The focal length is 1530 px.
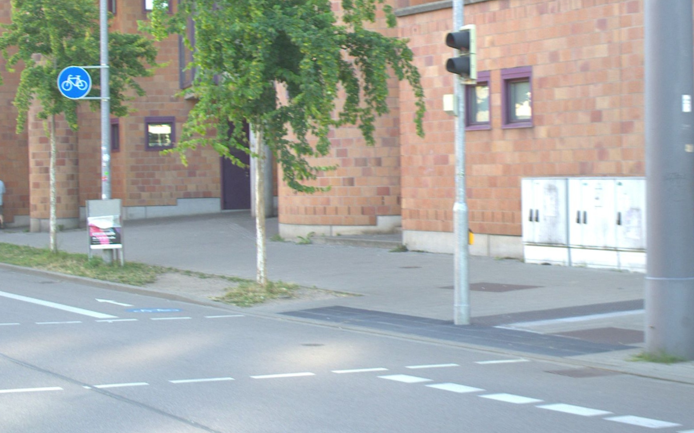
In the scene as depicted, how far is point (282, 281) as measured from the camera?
25140 mm

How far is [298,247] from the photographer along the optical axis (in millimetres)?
33183

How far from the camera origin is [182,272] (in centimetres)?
2795

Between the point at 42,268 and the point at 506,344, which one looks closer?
the point at 506,344

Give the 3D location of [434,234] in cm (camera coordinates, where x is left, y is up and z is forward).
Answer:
(-162, -34, 2821)

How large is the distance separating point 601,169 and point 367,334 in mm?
7924

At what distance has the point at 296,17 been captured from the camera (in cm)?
2031

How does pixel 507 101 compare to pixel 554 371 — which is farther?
pixel 507 101

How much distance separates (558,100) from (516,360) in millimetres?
11072

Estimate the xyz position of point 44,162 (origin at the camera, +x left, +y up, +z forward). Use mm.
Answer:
(8145, 1461, 41029)

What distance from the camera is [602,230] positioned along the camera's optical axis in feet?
76.4

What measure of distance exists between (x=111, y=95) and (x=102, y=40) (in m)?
1.14

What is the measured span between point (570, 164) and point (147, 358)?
37.1ft

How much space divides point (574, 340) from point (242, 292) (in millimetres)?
9258

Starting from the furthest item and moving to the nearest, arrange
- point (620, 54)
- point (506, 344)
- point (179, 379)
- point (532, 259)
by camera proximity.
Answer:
point (532, 259) > point (620, 54) > point (506, 344) > point (179, 379)

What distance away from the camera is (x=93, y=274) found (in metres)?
28.9

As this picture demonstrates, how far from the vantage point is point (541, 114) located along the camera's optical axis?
25.1 m

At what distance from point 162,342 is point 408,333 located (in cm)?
274

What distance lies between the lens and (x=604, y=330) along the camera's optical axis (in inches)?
650

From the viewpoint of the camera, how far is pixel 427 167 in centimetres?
2844

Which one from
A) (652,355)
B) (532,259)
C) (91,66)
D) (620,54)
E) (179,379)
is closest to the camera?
(179,379)

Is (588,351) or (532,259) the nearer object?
(588,351)

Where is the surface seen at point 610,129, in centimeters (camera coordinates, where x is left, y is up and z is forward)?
(-410, 135, 2372)
